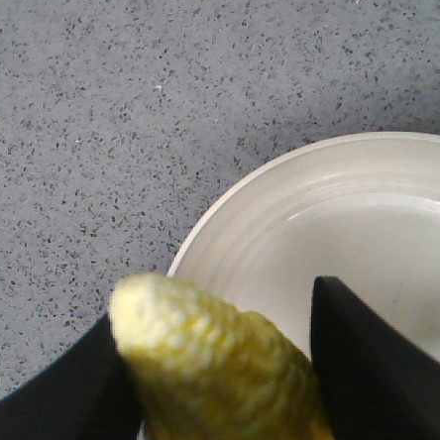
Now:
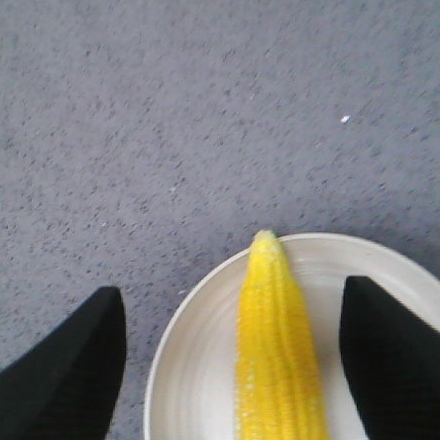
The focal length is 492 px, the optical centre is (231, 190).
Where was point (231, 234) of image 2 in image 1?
[242, 140]
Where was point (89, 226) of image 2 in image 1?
[59, 145]
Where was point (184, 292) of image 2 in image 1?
[186, 222]
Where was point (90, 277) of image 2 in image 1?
[67, 209]
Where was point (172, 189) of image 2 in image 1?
[159, 87]
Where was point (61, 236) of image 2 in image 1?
[26, 160]
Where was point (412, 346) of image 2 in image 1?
on the gripper
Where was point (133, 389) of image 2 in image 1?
hidden
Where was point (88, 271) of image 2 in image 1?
[63, 201]
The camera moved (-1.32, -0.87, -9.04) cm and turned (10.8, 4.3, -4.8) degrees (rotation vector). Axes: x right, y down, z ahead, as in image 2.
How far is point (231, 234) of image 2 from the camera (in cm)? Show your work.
Match in image 1: (242, 140)
Lens distortion: small
Without the rotation = (242, 140) rotated by (-10.8, -4.3, 4.8) degrees = (205, 232)
Parallax in x = 205 - 231 = -26 px
Pixels from centre = 205 - 231 = -26 px
Depth = (focal length * move right - pixels from centre * move ahead) / parallax = (492 * (-1.32) - (-26) * (-9.04)) / (-26) = (-649.44 - 235.04) / (-26) = -884.48 / (-26) = 34.0 cm
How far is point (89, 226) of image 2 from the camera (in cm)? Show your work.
Match in image 1: (59, 145)
Lens distortion: small
Without the rotation = (59, 145) rotated by (-10.8, -4.3, 4.8) degrees = (17, 222)
Parallax in x = 17 - 89 = -72 px
Pixels from centre = 17 - 231 = -214 px
Depth = (focal length * move right - pixels from centre * move ahead) / parallax = (492 * (-1.32) - (-214) * (-9.04)) / (-72) = (-649.44 - 1934.56) / (-72) = -2584 / (-72) = 35.9 cm
